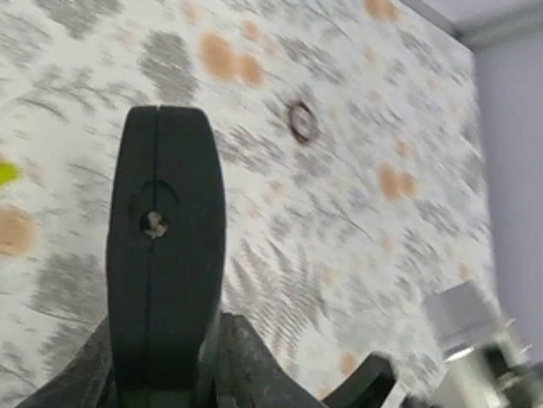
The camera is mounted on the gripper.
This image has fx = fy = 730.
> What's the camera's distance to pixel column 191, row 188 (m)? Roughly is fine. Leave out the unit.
0.09
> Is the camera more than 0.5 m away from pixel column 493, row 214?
yep
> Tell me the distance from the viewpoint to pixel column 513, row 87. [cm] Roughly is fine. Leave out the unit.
100
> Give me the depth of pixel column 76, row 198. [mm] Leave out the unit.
456
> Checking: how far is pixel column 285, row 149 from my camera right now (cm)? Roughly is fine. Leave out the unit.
64
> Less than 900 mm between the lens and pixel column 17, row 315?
yep
